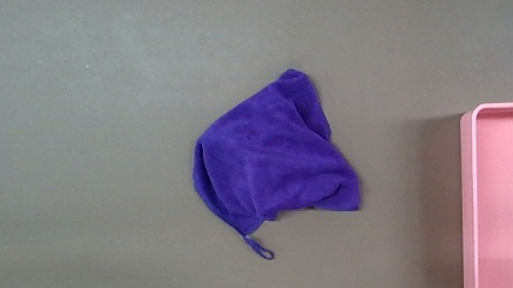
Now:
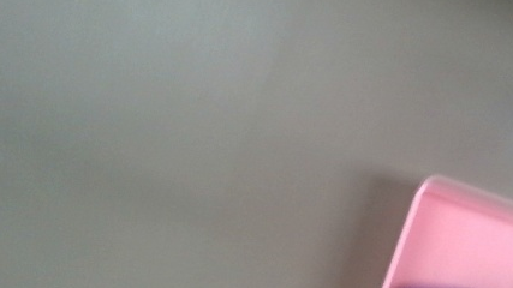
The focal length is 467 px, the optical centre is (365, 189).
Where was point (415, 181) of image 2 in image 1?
[457, 114]
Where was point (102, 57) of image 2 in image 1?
[133, 115]
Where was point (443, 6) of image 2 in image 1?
out of view
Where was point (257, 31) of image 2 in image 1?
[261, 34]
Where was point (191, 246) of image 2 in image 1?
[281, 252]
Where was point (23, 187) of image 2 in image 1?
[113, 261]
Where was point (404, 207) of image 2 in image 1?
[457, 139]
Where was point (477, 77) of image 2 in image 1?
out of view
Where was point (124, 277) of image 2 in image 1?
out of view
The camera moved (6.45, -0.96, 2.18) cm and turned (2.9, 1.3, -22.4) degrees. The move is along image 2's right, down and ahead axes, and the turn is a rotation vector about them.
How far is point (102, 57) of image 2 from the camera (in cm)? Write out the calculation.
In image 1: (133, 115)
Lens distortion: small
Without the rotation = (133, 115) rotated by (-2.9, -1.3, 22.4) degrees = (164, 53)
Disparity in x = 164 - 102 = 62 px
Pixels from centre = 164 - 365 = -201 px
Depth = (focal length * move right - pixels from centre * move ahead) / disparity = (467 * 6.45 - (-201) * 2.18) / 62 = (3012.15 - (-438.18)) / 62 = 3450.33 / 62 = 55.7 cm
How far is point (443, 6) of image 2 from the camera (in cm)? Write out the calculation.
In image 1: out of view, so can't triangulate
Depth ~ 54.3 cm
